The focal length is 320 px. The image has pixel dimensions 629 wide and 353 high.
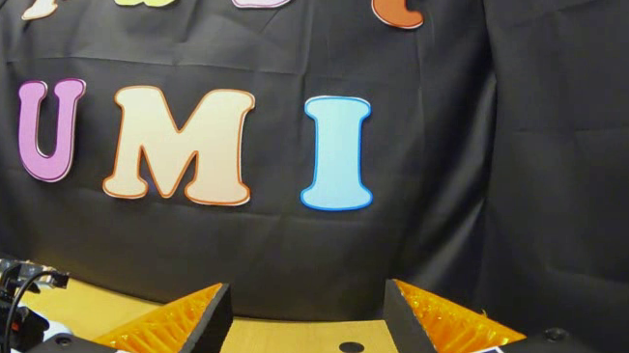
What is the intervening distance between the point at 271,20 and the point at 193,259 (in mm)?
771

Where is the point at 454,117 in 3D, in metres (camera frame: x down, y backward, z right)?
(-0.190, -0.826, 0.411)

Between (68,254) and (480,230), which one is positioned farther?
(480,230)

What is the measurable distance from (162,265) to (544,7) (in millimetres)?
1383

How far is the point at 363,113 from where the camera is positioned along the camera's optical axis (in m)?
0.801

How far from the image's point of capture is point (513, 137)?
781 millimetres

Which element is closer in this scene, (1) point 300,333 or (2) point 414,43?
(1) point 300,333

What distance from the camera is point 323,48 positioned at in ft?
2.617

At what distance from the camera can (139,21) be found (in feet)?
2.301

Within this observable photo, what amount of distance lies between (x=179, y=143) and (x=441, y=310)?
28.81 inches

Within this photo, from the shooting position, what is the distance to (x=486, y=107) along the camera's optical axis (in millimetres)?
843

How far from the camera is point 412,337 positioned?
0.367 feet

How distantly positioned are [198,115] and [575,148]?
0.982 metres

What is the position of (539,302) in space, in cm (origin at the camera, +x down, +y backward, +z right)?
(41.3, -62.0, 61.5)

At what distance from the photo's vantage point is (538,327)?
1.954 ft

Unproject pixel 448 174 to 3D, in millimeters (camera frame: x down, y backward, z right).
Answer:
(-2, -840, 389)

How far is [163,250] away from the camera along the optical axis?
70.7cm

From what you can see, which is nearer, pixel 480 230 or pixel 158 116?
pixel 158 116

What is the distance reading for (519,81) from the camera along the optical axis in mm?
751

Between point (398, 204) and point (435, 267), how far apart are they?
27.4cm

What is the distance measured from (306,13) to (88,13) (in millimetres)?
722
